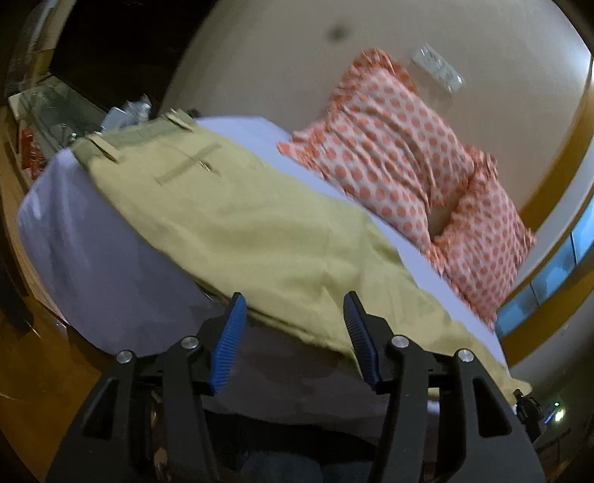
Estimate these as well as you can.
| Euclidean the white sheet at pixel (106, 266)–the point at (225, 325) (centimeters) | 12.5 |
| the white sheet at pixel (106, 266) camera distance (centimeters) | 13.3 |
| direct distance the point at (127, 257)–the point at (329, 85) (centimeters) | 68.3 |
